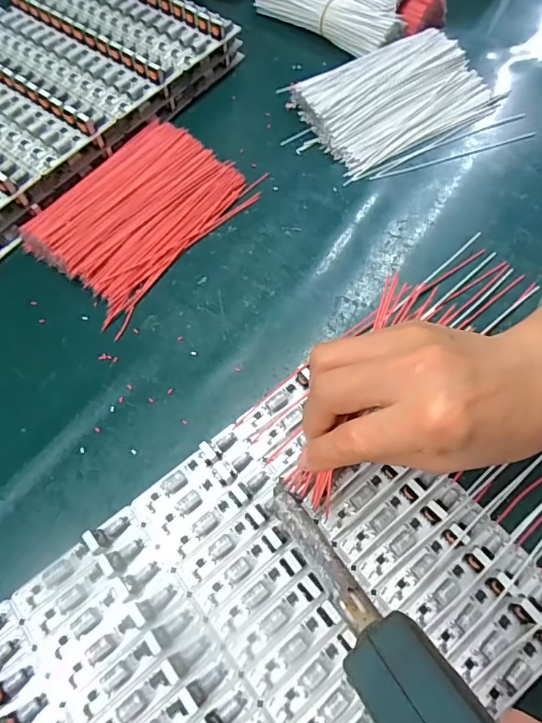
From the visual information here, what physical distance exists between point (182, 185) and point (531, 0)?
409mm

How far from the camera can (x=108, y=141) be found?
0.37 metres

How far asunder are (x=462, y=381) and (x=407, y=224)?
7.28 inches

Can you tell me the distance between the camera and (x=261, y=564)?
0.25m

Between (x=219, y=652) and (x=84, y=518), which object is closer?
(x=219, y=652)

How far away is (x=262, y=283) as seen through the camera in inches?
12.84

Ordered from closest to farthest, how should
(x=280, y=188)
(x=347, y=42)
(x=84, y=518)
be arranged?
(x=84, y=518)
(x=280, y=188)
(x=347, y=42)

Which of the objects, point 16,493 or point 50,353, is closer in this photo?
point 16,493

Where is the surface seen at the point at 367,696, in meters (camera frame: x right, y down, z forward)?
(0.030, 0.104, 0.143)

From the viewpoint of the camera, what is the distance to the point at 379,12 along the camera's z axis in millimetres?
402

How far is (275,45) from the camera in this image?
0.44 m

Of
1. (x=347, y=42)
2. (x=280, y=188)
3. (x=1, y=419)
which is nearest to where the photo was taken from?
(x=1, y=419)

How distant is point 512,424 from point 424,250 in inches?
6.69

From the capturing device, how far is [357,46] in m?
0.42

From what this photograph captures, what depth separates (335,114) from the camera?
0.37 metres

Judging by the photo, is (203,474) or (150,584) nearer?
(150,584)

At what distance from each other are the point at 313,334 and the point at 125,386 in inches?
5.03

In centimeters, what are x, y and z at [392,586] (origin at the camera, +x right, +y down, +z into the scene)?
(6.3, 11.7, 24.1)

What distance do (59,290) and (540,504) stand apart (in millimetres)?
332

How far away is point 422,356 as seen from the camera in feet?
0.66

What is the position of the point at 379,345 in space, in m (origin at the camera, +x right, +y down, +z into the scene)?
(0.052, -0.008, 0.220)

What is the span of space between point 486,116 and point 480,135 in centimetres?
2.3

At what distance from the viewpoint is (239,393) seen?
0.29 meters
